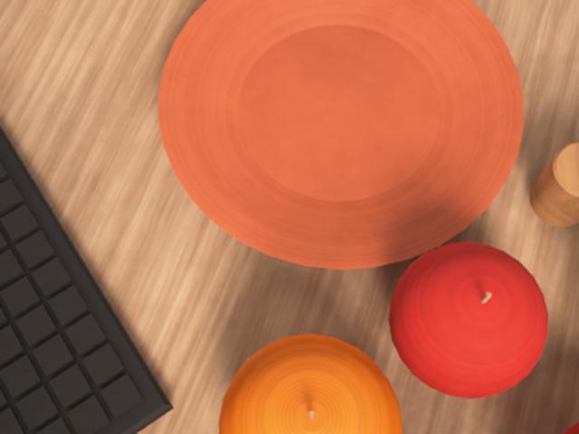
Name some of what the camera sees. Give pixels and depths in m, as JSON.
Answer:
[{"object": "plate", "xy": [341, 124], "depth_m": 0.434}]

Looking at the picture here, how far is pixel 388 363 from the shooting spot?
1.266ft

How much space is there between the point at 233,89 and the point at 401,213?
0.128 metres

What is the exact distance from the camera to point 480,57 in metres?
0.438

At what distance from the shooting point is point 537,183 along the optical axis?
1.328 ft

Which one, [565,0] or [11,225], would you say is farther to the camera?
[565,0]

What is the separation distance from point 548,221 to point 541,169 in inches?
1.37

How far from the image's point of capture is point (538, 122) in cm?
43.7

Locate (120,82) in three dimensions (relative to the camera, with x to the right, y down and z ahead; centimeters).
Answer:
(-10.5, -8.4, 45.2)

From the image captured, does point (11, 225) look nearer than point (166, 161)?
Yes

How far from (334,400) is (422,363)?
0.178 ft

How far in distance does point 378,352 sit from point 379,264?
47 mm

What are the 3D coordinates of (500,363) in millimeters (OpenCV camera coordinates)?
(95, 66, 325)

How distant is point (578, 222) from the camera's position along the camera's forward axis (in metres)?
0.413

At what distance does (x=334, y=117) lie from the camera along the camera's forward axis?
0.436 m

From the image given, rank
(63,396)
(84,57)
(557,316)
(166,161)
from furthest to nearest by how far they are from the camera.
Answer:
(84,57) → (166,161) → (557,316) → (63,396)

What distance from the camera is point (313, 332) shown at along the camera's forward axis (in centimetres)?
39.2

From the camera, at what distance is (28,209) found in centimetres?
40.3
